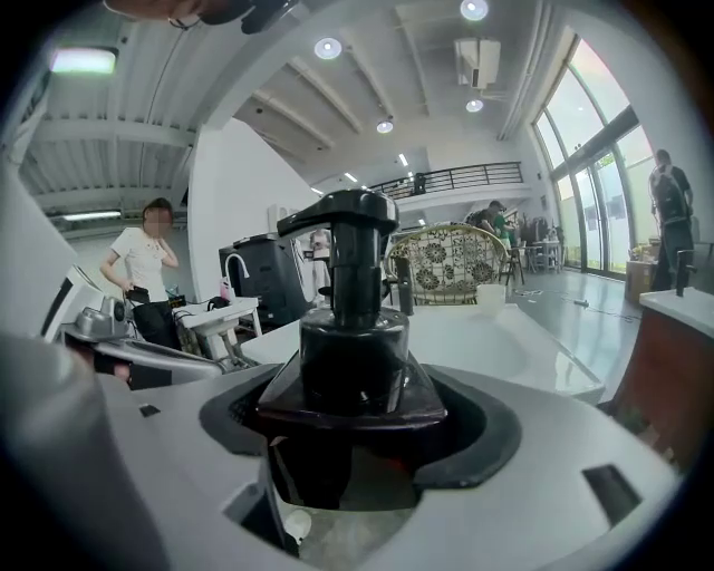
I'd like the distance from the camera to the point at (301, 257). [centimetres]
194.8 centimetres
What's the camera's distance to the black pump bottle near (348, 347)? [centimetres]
6.5 centimetres
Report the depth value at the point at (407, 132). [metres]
4.413 metres
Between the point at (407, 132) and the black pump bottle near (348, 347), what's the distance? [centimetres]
691.5 centimetres
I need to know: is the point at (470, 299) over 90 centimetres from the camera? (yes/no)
no
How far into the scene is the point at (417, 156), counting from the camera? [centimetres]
478.5 centimetres
